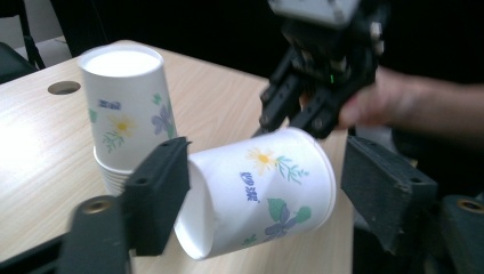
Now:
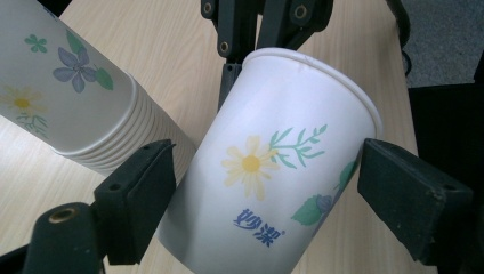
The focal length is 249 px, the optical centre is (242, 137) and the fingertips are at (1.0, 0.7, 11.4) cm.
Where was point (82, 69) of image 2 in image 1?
[165, 121]
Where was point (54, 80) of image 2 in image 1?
[149, 121]
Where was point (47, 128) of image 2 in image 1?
[118, 147]
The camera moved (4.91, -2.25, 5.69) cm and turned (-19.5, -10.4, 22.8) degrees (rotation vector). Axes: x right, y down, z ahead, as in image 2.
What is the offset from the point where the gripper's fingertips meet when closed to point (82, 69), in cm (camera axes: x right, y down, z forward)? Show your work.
Match in image 1: (165, 121)
Lens distortion: small
Without the rotation = (165, 121) rotated by (19.5, 10.4, -22.8) degrees = (191, 59)
Parallax in x = 191 - 82 = 109 px
Pixels from centre = 191 - 242 = -51 px
Depth = (focal length · move right - pixels from centre · move ahead) / parallax = (249 · 4.91 - (-51) · 5.69) / 109 = (1222.59 - (-290.19)) / 109 = 1512.78 / 109 = 13.9 cm
Right of the camera = (x - centre x) · depth / focal length = (82 - 242) · 13.9 / 249 = -8.9 cm
Down from the camera = (y - centre y) · depth / focal length = (69 - 137) · 13.9 / 249 = -3.8 cm
Offset = (right, down, depth) - fingertips = (-8.9, -3.8, 13.9) - (1.0, 0.7, 11.4) = (-9.9, -4.5, 2.5) cm
Would closing now pinch that exact spot? no
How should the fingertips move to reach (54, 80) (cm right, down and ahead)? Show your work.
Match in image 1: (149, 121)
Lens distortion: small
Without the rotation = (149, 121) rotated by (19.5, 10.4, -22.8) degrees = (177, 66)
Parallax in x = 177 - 54 = 123 px
Pixels from centre = 177 - 242 = -65 px
Depth = (focal length · move right - pixels from centre · move ahead) / parallax = (249 · 4.91 - (-65) · 5.69) / 123 = (1222.59 - (-369.85)) / 123 = 1592.44 / 123 = 12.9 cm
Right of the camera ≈ -9.9 cm
Down from the camera ≈ -3.0 cm
Offset = (right, down, depth) - fingertips = (-9.9, -3.0, 12.9) - (1.0, 0.7, 11.4) = (-10.9, -3.7, 1.5) cm
Would closing now pinch that exact spot? no
